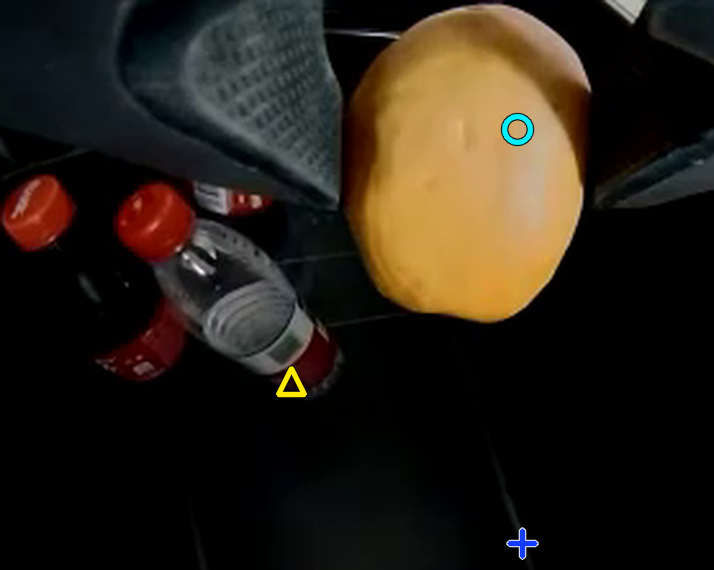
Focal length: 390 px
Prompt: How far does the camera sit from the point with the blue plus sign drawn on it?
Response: ~28.6 centimetres

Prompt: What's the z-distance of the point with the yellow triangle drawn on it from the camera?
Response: ~31.0 centimetres

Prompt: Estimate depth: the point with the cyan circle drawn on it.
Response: ~8.3 centimetres

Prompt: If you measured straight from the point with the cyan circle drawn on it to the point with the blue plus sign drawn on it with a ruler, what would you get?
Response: ~36.1 centimetres

